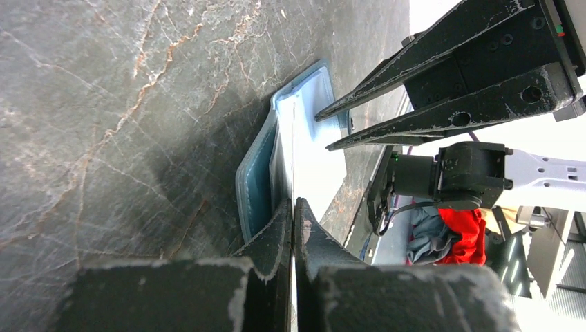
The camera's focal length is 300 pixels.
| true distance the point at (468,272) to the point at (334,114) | 7 inches |
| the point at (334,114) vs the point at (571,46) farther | the point at (334,114) |
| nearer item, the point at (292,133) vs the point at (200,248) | the point at (200,248) |
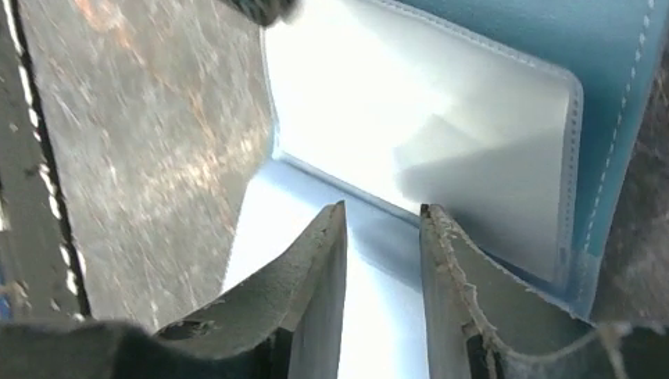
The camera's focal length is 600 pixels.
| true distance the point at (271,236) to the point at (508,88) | 4 inches |
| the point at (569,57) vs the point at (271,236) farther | the point at (271,236) |
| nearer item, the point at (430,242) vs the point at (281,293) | the point at (281,293) |
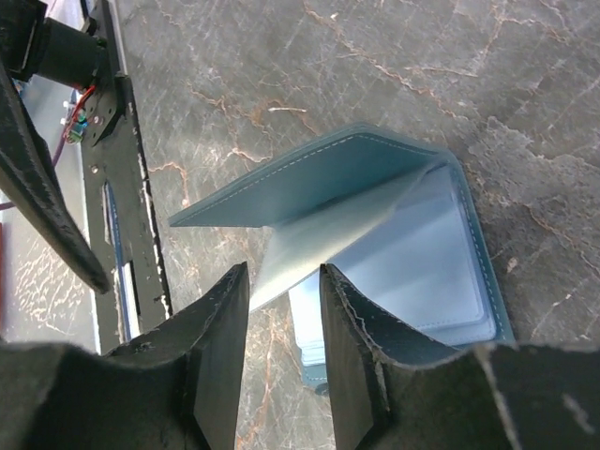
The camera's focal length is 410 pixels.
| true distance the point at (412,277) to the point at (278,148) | 5 inches |
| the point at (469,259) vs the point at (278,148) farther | the point at (278,148) |
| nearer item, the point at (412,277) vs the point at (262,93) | the point at (412,277) |
